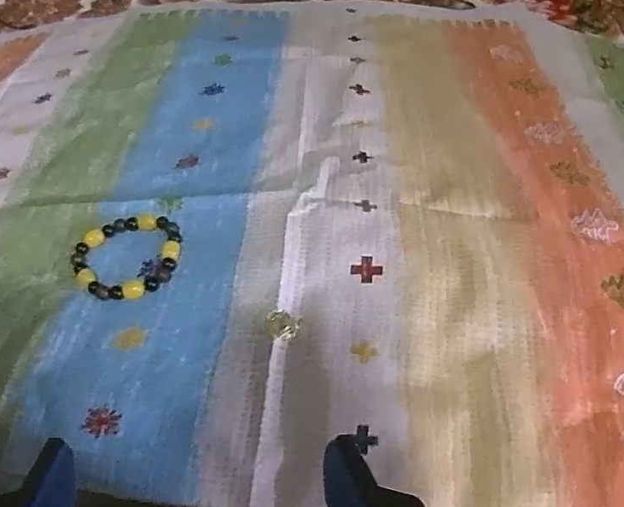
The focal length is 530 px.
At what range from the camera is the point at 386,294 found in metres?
0.321

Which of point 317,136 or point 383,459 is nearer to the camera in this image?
point 383,459

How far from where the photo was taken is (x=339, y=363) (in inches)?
11.38

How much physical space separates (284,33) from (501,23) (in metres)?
0.296

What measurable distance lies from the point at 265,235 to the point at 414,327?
11.8 cm

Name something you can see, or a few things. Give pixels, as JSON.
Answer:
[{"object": "yellow-and-dark bead bracelet", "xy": [128, 259]}, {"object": "small clear bead", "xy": [282, 324]}]

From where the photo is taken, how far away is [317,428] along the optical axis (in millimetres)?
261

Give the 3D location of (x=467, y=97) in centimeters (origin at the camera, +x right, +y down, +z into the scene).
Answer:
(15.9, -15.6, 49.5)

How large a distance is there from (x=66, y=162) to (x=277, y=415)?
310mm

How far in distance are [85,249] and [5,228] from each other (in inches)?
3.46

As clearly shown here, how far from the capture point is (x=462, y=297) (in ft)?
1.055

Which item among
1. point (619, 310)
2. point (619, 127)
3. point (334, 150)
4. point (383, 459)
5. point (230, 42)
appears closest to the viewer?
point (383, 459)

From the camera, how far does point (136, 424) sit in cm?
26.2

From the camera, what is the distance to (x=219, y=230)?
36.2cm

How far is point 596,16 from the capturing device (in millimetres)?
665

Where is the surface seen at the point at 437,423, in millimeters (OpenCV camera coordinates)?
(69, 87, 264)

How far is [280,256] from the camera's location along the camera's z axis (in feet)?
1.121

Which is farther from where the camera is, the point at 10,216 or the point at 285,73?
the point at 285,73
